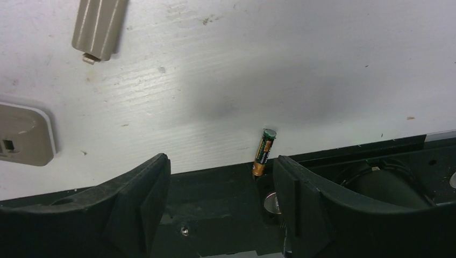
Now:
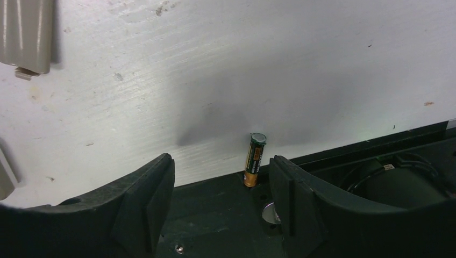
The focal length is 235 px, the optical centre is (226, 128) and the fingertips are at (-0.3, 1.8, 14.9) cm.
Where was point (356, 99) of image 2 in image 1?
[352, 108]
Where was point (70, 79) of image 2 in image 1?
[122, 67]
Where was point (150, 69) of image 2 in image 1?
[189, 66]
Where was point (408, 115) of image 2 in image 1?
[393, 127]
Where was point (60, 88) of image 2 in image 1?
[112, 74]
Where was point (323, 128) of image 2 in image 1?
[324, 130]
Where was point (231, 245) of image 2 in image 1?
[231, 232]
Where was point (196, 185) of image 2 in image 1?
[210, 172]
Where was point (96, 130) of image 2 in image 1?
[133, 113]
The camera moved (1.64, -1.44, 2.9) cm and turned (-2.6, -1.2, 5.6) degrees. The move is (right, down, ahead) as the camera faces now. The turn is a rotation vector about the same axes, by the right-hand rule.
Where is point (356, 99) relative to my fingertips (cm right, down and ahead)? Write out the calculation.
Same point in image 1: (352, 108)
Lens distortion: small
Corrected for the turn = (352, 108) rotated by (2.6, 1.2, -5.6) degrees = (356, 84)
Parallax in y = 84 - 99 = -15 px
Pixels from centre = 84 - 128 = -44 px
Depth = (focal length * move down - pixels from centre * move ahead) / parallax = (235 * (-1.44) - (-44) * 2.9) / (-15) = (-338.4 - (-127.6)) / (-15) = -210.8 / (-15) = 14.1 cm
Right of the camera ≈ 8.0 cm
Down from the camera ≈ -1.7 cm
Offset = (right, down, depth) - fingertips = (8.0, -1.7, 14.1) - (-0.3, 1.8, 14.9) = (8.3, -3.5, -0.8) cm
Is that point where the fingertips would close? no
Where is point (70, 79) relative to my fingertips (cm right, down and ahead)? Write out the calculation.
Same point in image 1: (122, 67)
Lens distortion: small
Corrected for the turn = (122, 67) rotated by (2.6, 1.2, -5.6) degrees = (121, 66)
Parallax in x = 121 - 70 = 51 px
Pixels from centre = 121 - 226 = -105 px
Depth = (focal length * move right - pixels from centre * move ahead) / parallax = (235 * 1.64 - (-105) * 2.9) / 51 = (385.4 - (-304.5)) / 51 = 689.9 / 51 = 13.5 cm
Right of the camera ≈ -9.1 cm
Down from the camera ≈ -2.9 cm
Offset = (right, down, depth) - fingertips = (-9.1, -2.9, 13.5) - (-0.3, 1.8, 14.9) = (-8.8, -4.7, -1.4) cm
Is that point where the fingertips would close? no
